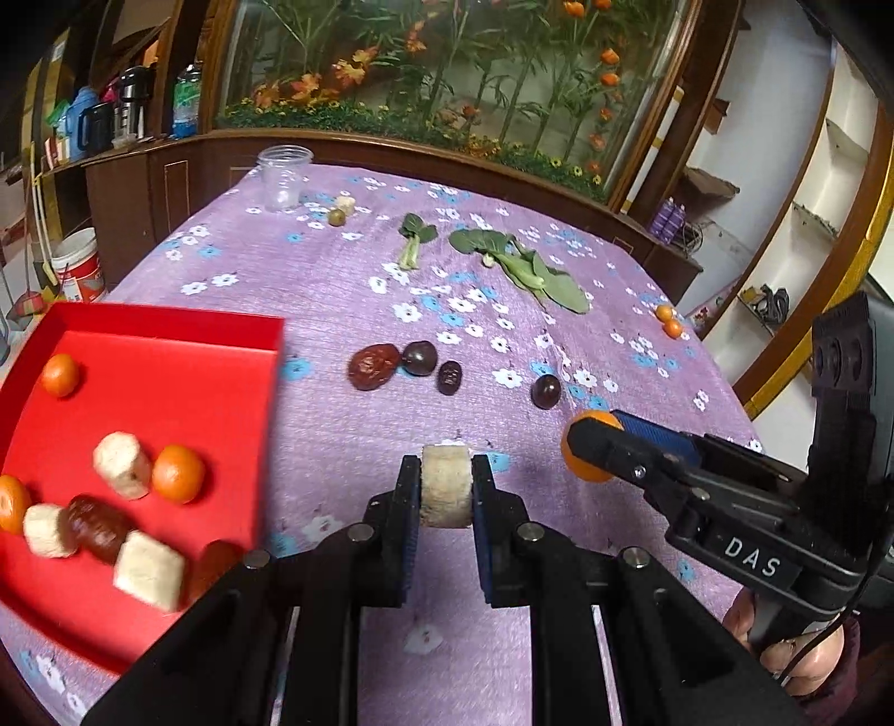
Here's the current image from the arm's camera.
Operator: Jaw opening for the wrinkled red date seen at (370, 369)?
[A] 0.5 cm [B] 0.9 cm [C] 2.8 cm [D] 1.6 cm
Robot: [C] 2.8 cm
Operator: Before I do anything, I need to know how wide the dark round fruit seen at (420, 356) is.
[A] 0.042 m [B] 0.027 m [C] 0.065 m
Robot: [B] 0.027 m
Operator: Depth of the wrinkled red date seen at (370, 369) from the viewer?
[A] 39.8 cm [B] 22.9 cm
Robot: [B] 22.9 cm
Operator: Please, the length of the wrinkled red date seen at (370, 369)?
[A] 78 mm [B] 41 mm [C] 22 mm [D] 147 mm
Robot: [B] 41 mm
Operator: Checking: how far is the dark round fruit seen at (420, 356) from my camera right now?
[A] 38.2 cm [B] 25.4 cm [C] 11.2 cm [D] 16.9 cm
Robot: [B] 25.4 cm
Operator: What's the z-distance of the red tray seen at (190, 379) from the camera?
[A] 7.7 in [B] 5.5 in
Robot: [A] 7.7 in
